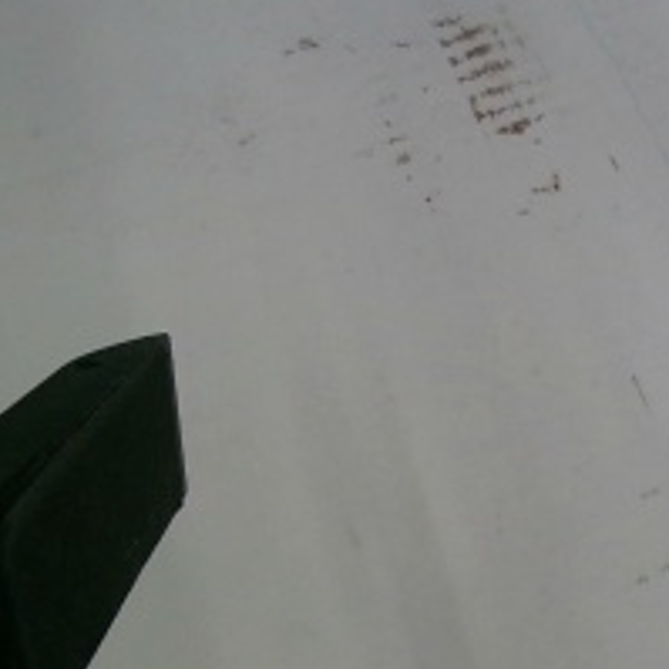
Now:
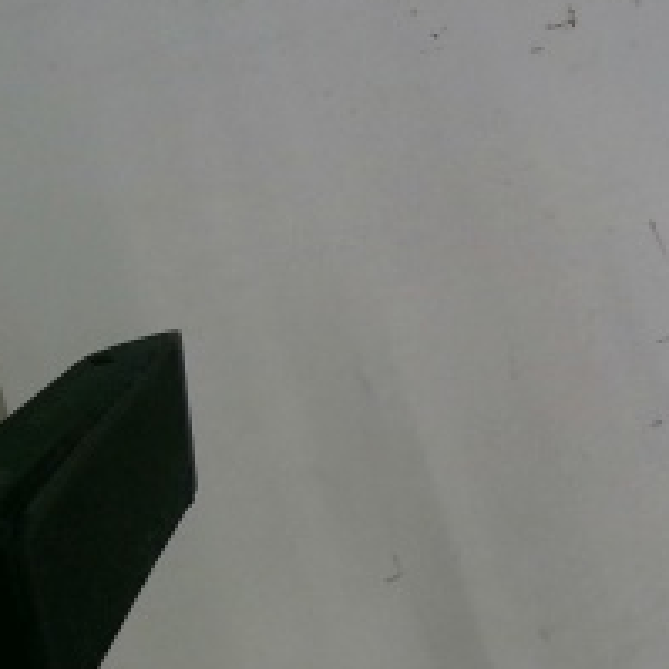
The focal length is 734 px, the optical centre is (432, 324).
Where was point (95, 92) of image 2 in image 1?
[110, 252]
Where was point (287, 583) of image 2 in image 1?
out of view
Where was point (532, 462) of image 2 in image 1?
[517, 619]
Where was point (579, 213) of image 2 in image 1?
[563, 367]
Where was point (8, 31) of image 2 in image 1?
[35, 197]
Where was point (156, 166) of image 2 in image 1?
[162, 321]
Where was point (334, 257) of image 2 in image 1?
[326, 410]
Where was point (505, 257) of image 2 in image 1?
[492, 410]
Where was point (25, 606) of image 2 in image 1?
on the gripper
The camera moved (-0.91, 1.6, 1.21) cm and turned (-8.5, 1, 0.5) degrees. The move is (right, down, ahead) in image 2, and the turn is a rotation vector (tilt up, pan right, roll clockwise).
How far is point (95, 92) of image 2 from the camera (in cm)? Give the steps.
In image 1: (110, 252)
Lens distortion: small
Corrected for the turn = (110, 252) rotated by (8.5, -1, -0.5) degrees = (85, 142)
Shift in y = 142 - 92 = 50 px
Pixels from centre = 142 - 324 = -182 px
Depth = (focal length * move down - pixels from centre * move ahead) / shift = (734 * 1.6 - (-182) * 1.21) / 50 = (1174.4 - (-220.22)) / 50 = 1394.62 / 50 = 27.9 cm
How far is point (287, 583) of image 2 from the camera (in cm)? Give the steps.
In image 1: out of view, so can't triangulate
Depth ≈ 23.6 cm
